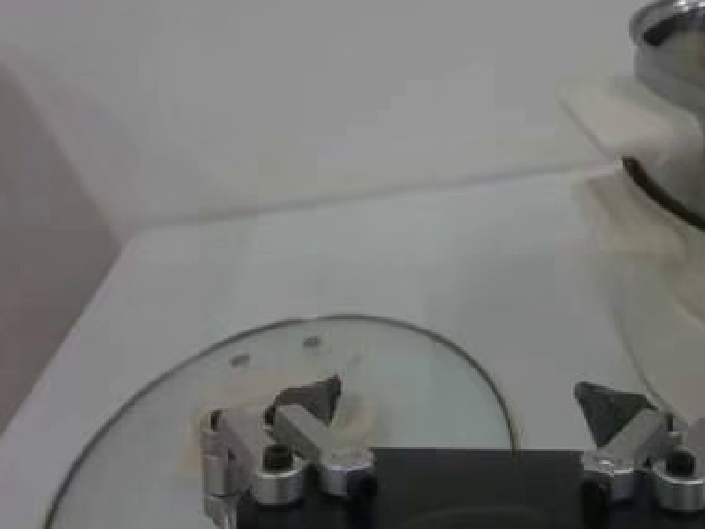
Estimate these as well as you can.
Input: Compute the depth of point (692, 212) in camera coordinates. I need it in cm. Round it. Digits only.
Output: 27
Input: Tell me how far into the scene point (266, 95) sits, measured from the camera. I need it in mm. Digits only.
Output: 626
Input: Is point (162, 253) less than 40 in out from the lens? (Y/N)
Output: Y.
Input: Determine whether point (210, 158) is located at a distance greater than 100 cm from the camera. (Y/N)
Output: N.
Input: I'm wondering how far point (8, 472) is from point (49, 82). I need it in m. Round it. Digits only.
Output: 0.37
